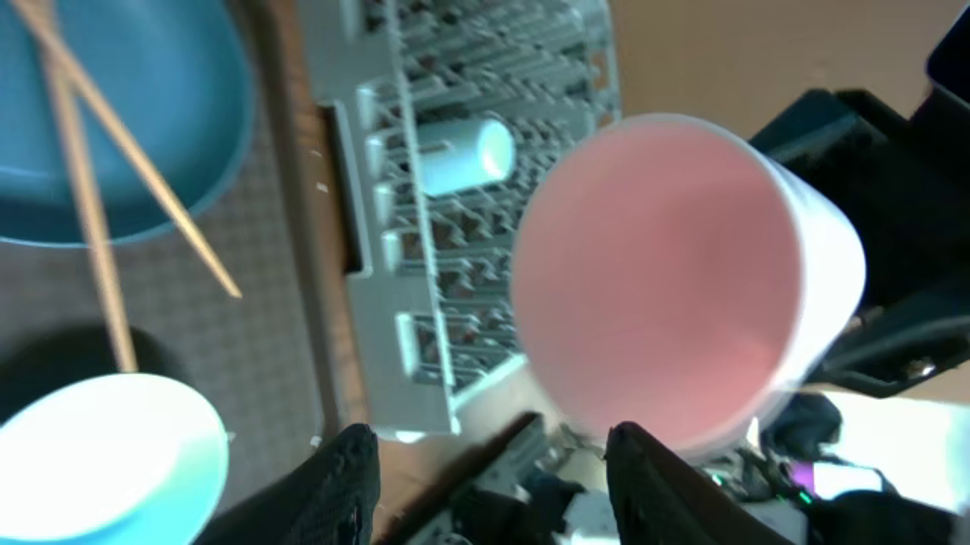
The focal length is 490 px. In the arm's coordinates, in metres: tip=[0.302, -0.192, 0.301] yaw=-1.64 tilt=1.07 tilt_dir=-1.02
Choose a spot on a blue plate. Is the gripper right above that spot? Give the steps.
Blue plate: pixel (159, 52)
Going straight down, the gripper lands at: (19, 354)
Offset right in the picture ≈ 0.051 m
Offset up in the picture ≈ 0.190 m
Picture right, in the arm's axes = (cos(yaw), sin(yaw)) = (cos(-1.64), sin(-1.64)) = (-0.069, -0.998)
Picture up, in the arm's axes = (-sin(yaw), cos(yaw)) = (0.998, -0.069)
Move = offset right · picture right + offset up · picture up = 0.051 · (-0.069, -0.998) + 0.190 · (0.998, -0.069) = (0.186, -0.064) m
Target = tip + move = (0.302, -0.192) + (0.186, -0.064) = (0.488, -0.256) m
Distance to move = √(0.186² + (-0.064)²) = 0.197 m
Lined up (within 0.02 m)? 0.197 ≥ 0.02, so no
